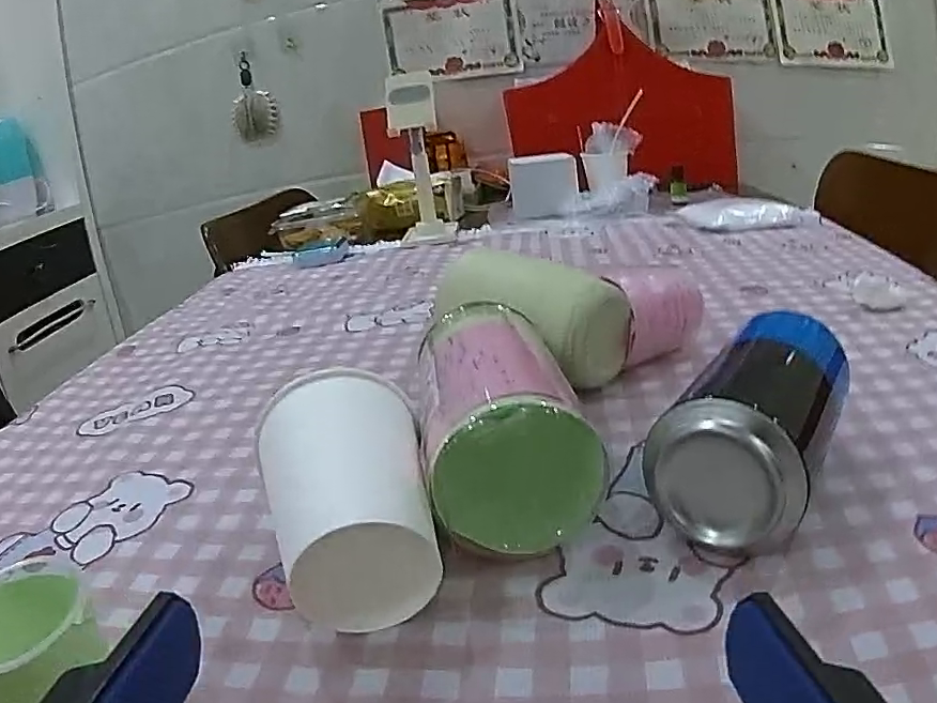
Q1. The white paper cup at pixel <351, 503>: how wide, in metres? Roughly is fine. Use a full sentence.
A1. The width of the white paper cup at pixel <351, 503> is 0.06 m.

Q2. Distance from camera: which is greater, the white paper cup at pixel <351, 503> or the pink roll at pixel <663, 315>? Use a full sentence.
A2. Of the white paper cup at pixel <351, 503> and the pink roll at pixel <663, 315>, the camera is farther from the pink roll.

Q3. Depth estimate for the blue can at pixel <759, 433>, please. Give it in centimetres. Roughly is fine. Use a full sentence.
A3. Along the camera's viewing axis, the blue can at pixel <759, 433> is 20 cm out.

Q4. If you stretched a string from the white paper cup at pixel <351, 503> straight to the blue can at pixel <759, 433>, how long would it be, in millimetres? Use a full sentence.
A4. The blue can at pixel <759, 433> lies at a distance from the white paper cup at pixel <351, 503> of about 135 mm.

